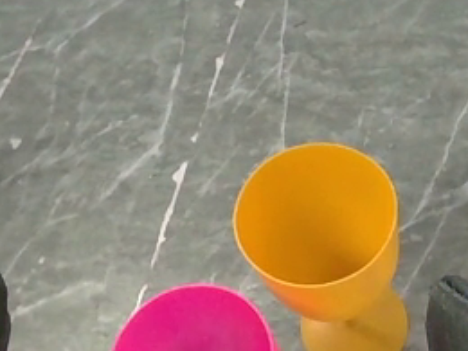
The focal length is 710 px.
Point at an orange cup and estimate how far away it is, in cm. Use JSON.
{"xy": [315, 211], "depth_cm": 41.5}
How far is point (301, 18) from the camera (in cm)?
64.7
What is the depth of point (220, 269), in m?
0.54
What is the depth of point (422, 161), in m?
0.55
